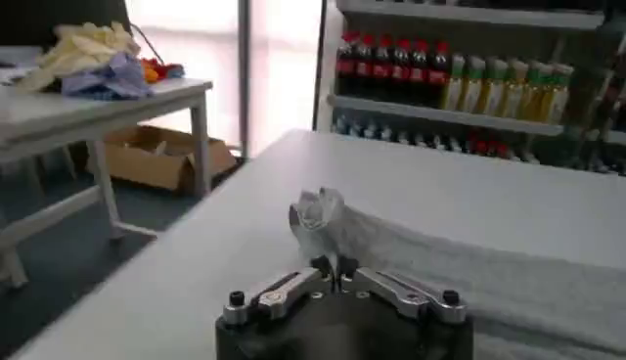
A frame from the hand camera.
Guess how far the spot at pixel x=91, y=93 is from the lens. Use a full sentence.
Answer:
The spot at pixel x=91, y=93 appears at a camera distance of 2.4 ft.
Please identify which of the spot at pixel x=10, y=145 and the spot at pixel x=311, y=110 is nearest the camera. Use a full sentence.
Answer:
Between the spot at pixel x=10, y=145 and the spot at pixel x=311, y=110, the lens is nearest to the spot at pixel x=10, y=145.
What depth would a depth sensor at the camera report for the spot at pixel x=125, y=160? Tell me briefly.
Answer:
The depth of the spot at pixel x=125, y=160 is 6.2 ft.
How far away from the viewer does the spot at pixel x=232, y=108 sit? Use a full sentence.
Answer:
In this image, the depth of the spot at pixel x=232, y=108 is roughly 7.0 ft.
Need depth of the spot at pixel x=212, y=75 from the camera. Use a full sentence.
Answer:
The z-distance from the camera to the spot at pixel x=212, y=75 is 6.9 ft.
Give me the depth of the spot at pixel x=117, y=137. Use a full sentence.
Answer:
Seen from the camera, the spot at pixel x=117, y=137 lies at a depth of 7.2 ft.
Q: distance between the spot at pixel x=91, y=93 and the spot at pixel x=125, y=160? Use a full sentence.
Answer:
The 3D distance between the spot at pixel x=91, y=93 and the spot at pixel x=125, y=160 comes to 4.3 ft.
